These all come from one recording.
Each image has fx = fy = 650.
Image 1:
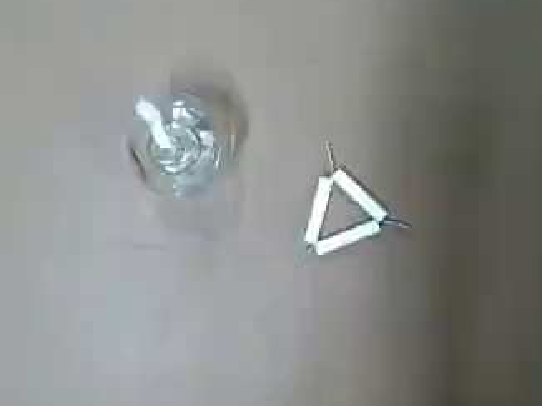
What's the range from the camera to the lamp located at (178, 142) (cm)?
54.3 cm

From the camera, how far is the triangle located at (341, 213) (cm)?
54.6 cm

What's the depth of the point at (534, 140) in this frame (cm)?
53.3 cm

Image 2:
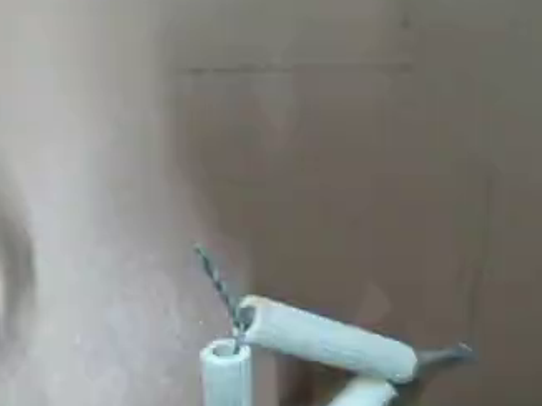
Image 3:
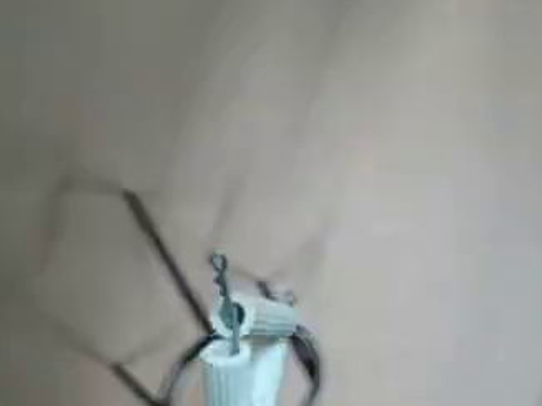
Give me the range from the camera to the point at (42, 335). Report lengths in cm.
37.8 cm

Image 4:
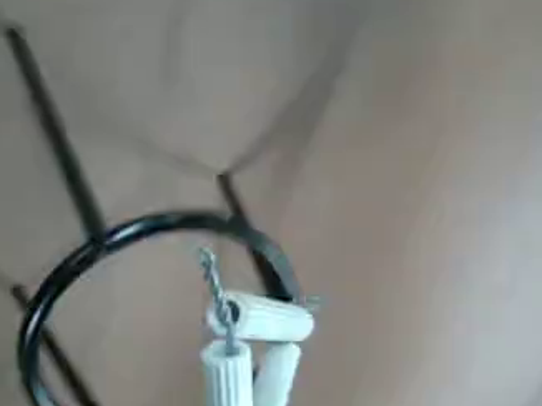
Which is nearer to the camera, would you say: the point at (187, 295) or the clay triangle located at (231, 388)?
the clay triangle located at (231, 388)

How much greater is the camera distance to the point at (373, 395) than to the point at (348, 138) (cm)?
10.8 cm

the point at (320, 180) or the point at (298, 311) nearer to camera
the point at (298, 311)

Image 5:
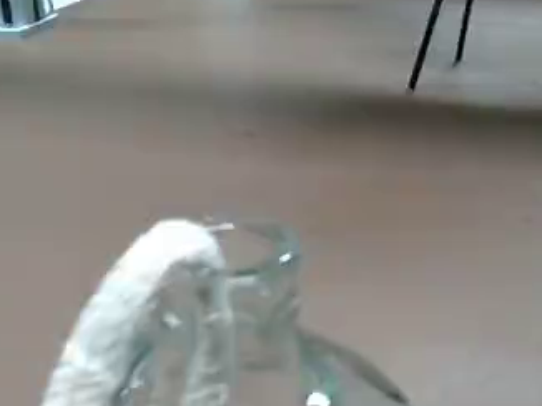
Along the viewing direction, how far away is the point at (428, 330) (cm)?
22.9 cm

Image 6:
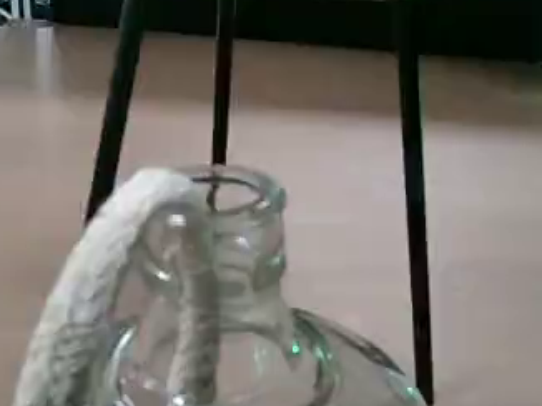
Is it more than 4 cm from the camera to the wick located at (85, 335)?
yep

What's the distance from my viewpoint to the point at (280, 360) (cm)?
10.9 cm

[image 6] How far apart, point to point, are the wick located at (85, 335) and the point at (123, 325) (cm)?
1.0 cm

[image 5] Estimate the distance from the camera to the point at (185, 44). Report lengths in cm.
61.5 cm

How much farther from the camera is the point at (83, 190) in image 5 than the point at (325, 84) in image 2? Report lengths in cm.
14.8 cm

